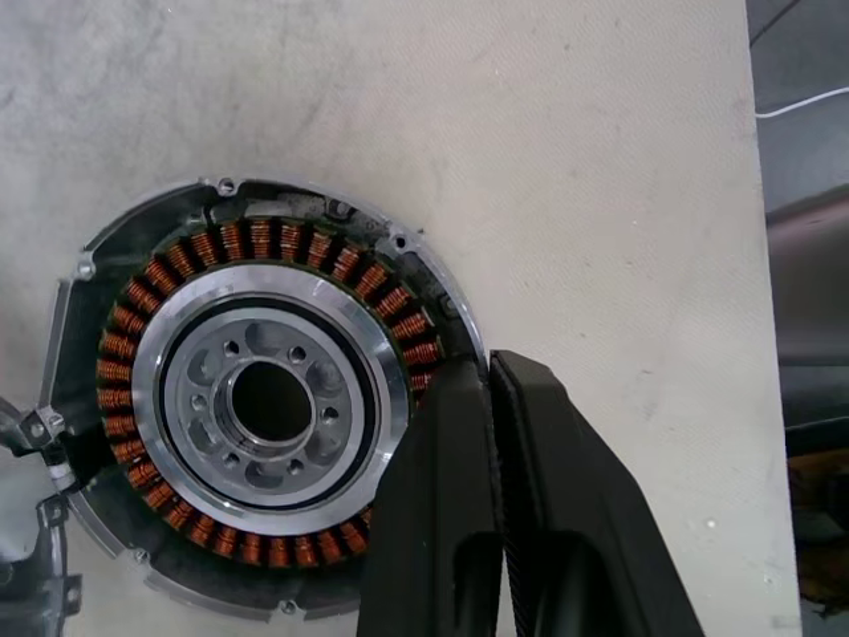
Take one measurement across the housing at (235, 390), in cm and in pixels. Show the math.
True span ≈ 9.2 cm
Opposite edges: (145, 566), (336, 196)
Apparent span = √((336 - 145)² + (566 - 196)²) = 416 px
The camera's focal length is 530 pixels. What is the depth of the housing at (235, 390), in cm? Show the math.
Depth = focal length · true span / apparent span = 530 · 9.2 / 416 = 11.7 cm
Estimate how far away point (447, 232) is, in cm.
12.7
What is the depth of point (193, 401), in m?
0.112
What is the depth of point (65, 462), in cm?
10.9
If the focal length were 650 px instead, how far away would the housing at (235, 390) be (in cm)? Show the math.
Depth = focal length · true span / apparent span = 650 · 9.2 / 416 = 14.4 cm
